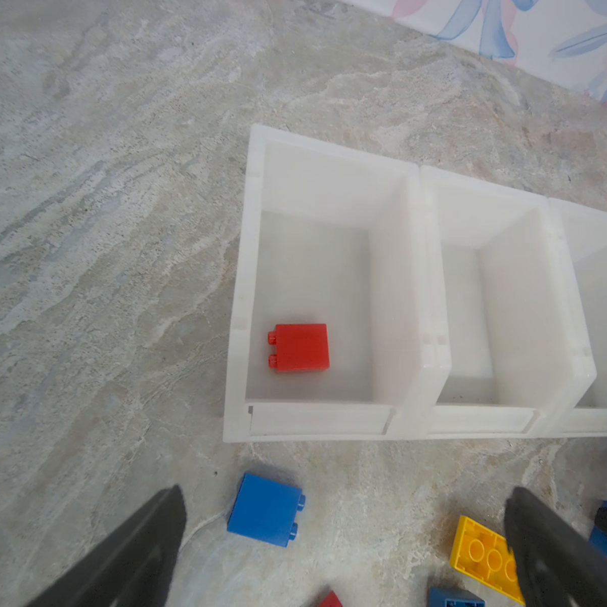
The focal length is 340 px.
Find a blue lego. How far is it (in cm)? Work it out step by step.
Position in the image: (268, 502)
Edges: (235, 501), (294, 519)
Apparent size = √((294 - 235)² + (519 - 501)²) = 62 px
Physical size ≈ 3.8 cm
Distance from the camera = focal length × physical size / apparent size = 340 × 3.8 / 62 = 20.8 cm
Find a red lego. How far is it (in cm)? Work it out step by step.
Position in the image: (299, 340)
Edges: (276, 348), (328, 347)
Apparent size = √((328 - 276)² + (348 - 347)²) = 52 px
Physical size ≈ 3.7 cm
Distance from the camera = focal length × physical size / apparent size = 340 × 3.7 / 52 = 24.2 cm
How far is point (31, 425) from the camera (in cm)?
20.0
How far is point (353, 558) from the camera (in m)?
0.23
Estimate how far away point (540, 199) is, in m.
0.28
